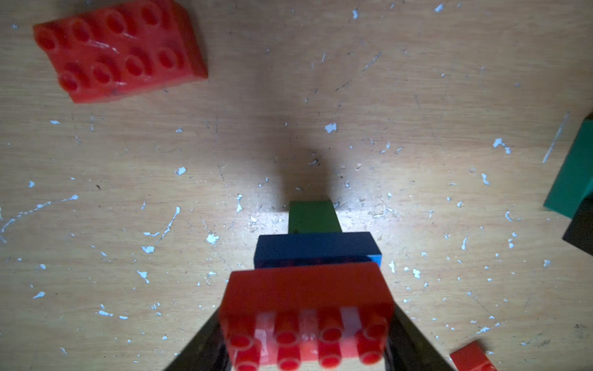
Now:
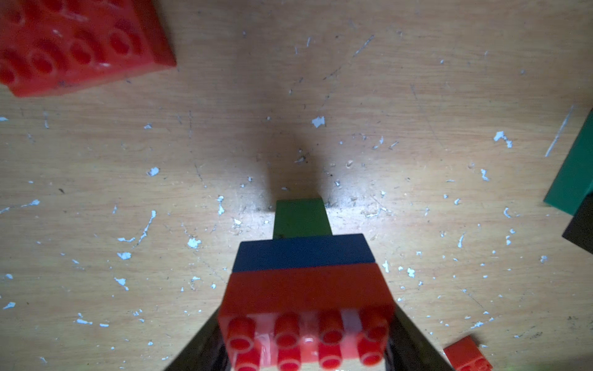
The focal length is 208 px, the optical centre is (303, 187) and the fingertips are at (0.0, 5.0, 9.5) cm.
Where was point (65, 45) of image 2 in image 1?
[121, 60]
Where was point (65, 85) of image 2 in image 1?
[116, 93]
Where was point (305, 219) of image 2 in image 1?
[316, 217]
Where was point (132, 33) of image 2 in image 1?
[177, 50]
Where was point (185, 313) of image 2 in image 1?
[199, 308]
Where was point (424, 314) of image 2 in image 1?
[430, 316]
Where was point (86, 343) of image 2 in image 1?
[104, 335]
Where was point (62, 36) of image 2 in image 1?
[119, 53]
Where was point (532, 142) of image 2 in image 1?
[529, 149]
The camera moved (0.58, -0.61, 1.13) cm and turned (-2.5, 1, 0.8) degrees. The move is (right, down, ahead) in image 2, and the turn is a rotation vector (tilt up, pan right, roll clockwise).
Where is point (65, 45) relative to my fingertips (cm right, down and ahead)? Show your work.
Match in image 1: (121, 60)
Lens distortion: small
Corrected for the turn = (121, 60) rotated by (2.5, -1, -0.8) degrees = (107, 48)
Disparity in x = 107 - 65 = 42 px
Pixels from centre = 107 - 303 = -196 px
Depth = (focal length * move right - pixels from centre * move ahead) / disparity = (208 * 0.58 - (-196) * 1.13) / 42 = (120.64 - (-221.48)) / 42 = 342.12 / 42 = 8.1 cm
Right of the camera ≈ -9.3 cm
Down from the camera ≈ -5.2 cm
Offset = (right, down, depth) - fingertips = (-9.3, -5.2, 8.1) - (0.0, 5.0, 9.5) = (-9.3, -10.2, -1.4) cm
Is that point where the fingertips would close? no
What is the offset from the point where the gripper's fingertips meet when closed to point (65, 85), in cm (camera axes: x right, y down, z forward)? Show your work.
Match in image 1: (116, 93)
Lens distortion: small
Corrected for the turn = (116, 93) rotated by (2.5, -1, -0.8) degrees = (104, 83)
Disparity in x = 104 - 65 = 39 px
Pixels from centre = 104 - 303 = -199 px
Depth = (focal length * move right - pixels from centre * move ahead) / disparity = (208 * 0.58 - (-199) * 1.13) / 39 = (120.64 - (-224.87)) / 39 = 345.51 / 39 = 8.9 cm
Right of the camera ≈ -10.2 cm
Down from the camera ≈ -4.1 cm
Offset = (right, down, depth) - fingertips = (-10.2, -4.1, 8.9) - (0.0, 5.0, 9.5) = (-10.2, -9.1, -0.6) cm
Is that point where the fingertips would close? no
